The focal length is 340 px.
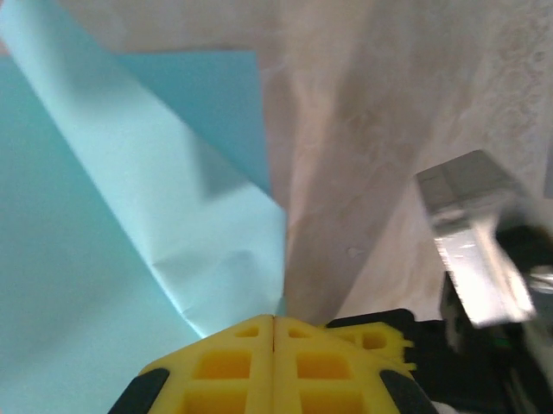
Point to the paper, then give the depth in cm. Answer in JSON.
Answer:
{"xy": [174, 198], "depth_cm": 11.0}

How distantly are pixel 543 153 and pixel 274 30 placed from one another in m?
0.464

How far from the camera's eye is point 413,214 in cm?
22.3

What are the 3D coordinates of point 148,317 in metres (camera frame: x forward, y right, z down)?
(0.112, -0.041, 0.036)

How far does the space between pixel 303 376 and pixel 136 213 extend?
0.067m

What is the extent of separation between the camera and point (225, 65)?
0.116 meters

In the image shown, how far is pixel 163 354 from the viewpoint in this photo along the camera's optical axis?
0.385 feet

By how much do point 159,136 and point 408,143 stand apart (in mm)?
156

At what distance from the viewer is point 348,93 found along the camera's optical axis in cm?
16.1

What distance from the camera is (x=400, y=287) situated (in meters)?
0.226

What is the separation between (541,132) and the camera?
0.411m

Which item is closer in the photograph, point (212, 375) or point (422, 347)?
point (212, 375)

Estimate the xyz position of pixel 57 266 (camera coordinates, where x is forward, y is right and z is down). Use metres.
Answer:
(0.092, -0.058, 0.016)

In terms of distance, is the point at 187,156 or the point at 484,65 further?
the point at 484,65

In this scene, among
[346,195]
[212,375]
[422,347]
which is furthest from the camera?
[346,195]

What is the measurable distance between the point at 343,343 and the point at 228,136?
7.9 cm

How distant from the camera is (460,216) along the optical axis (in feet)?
0.281

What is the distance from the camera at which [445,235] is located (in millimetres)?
89
